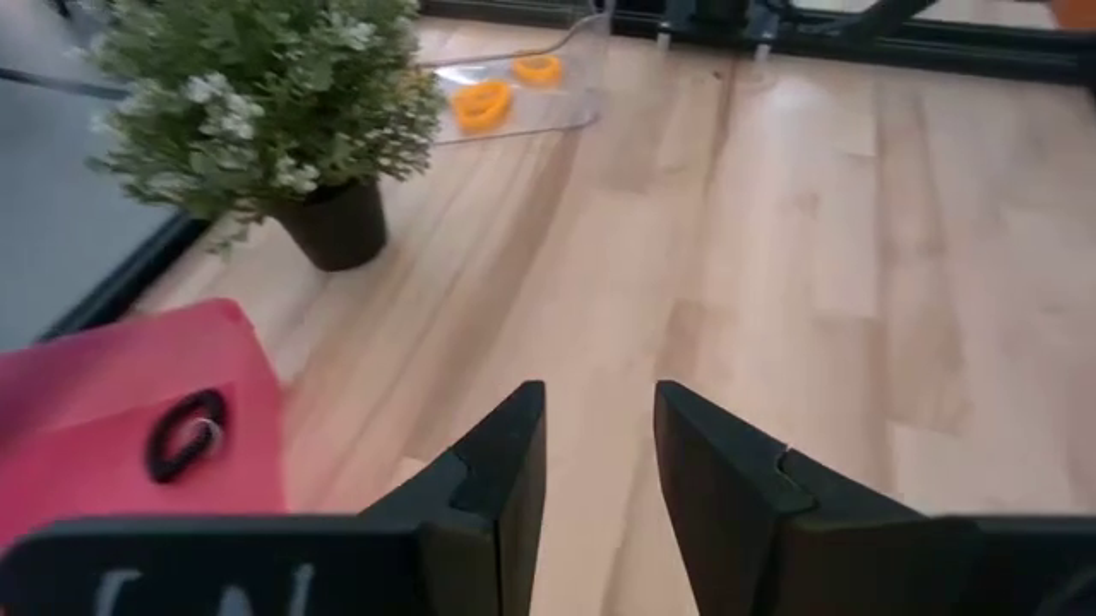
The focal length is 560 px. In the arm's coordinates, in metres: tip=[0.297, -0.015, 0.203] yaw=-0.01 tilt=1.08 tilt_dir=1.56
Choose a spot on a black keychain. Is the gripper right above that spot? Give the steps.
Black keychain: pixel (202, 404)
Spot straight below the gripper: below the image
Gap right in the image ≈ -0.237 m
Gap up in the image ≈ 0.135 m
Image right, in the arm's axes = (cos(yaw), sin(yaw)) = (cos(-0.01), sin(-0.01)) = (1.000, -0.010)
Image up, in the arm's axes = (-sin(yaw), cos(yaw)) = (0.010, 1.000)
Move = gap right × image right + gap up × image up = -0.237 × (1.000, -0.010) + 0.135 × (0.010, 1.000) = (-0.236, 0.137) m
New position = tip + move = (0.297, -0.015) + (-0.236, 0.137) = (0.061, 0.122) m
Distance to move = √((-0.236)² + 0.137²) = 0.273 m
Lined up (within 0.02 m)? 0.273 ≥ 0.02, so no
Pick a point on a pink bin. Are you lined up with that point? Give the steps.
Pink bin: pixel (89, 385)
Spot straight below the gripper: below the image
Gap right in the image ≈ -0.297 m
Gap up in the image ≈ 0.134 m
Image right, in the arm's axes = (cos(yaw), sin(yaw)) = (cos(-0.01), sin(-0.01)) = (1.000, -0.010)
Image up, in the arm's axes = (-sin(yaw), cos(yaw)) = (0.010, 1.000)
Move = gap right × image right + gap up × image up = -0.297 × (1.000, -0.010) + 0.134 × (0.010, 1.000) = (-0.296, 0.137) m
New position = tip + move = (0.297, -0.015) + (-0.296, 0.137) = (0.001, 0.122) m
Distance to move = √((-0.296)² + 0.137²) = 0.326 m
Lined up (within 0.02 m)? 0.326 ≥ 0.02, so no
